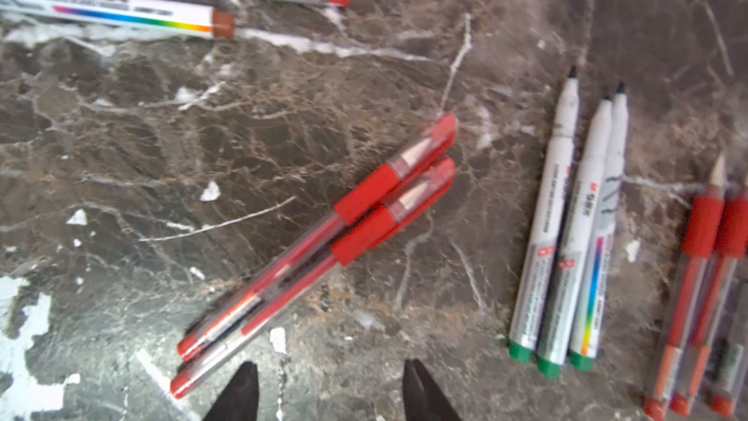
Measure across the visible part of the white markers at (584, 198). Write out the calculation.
Real span ≈ 12.9 cm
Edge pixels: (546, 375), (606, 99)
Apparent span = √((606 − 546)² + (375 − 99)²) = 282 px
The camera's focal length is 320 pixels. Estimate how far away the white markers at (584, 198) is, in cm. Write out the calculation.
Depth = focal length × real span / apparent span = 320 × 12.9 / 282 = 14.6 cm
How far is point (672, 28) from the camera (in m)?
0.17
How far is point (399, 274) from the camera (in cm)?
15.2
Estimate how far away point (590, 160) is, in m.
0.16
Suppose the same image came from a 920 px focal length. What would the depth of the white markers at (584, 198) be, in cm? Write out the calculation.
Depth = focal length × real span / apparent span = 920 × 12.9 / 282 = 42.1 cm
